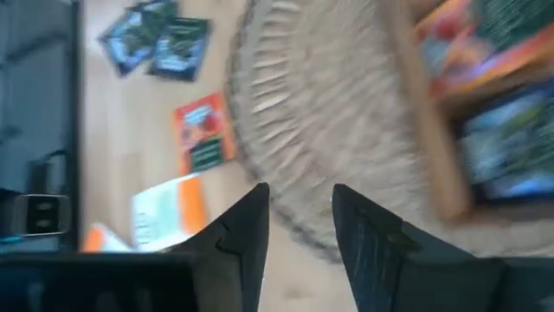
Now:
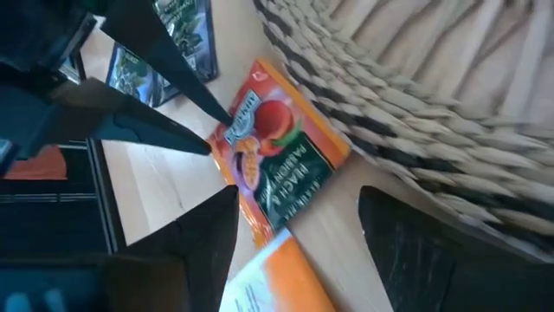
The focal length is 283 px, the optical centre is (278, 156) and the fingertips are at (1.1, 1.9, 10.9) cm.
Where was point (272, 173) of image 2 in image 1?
[201, 147]
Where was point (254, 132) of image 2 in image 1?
[200, 125]
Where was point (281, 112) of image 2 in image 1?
[217, 124]
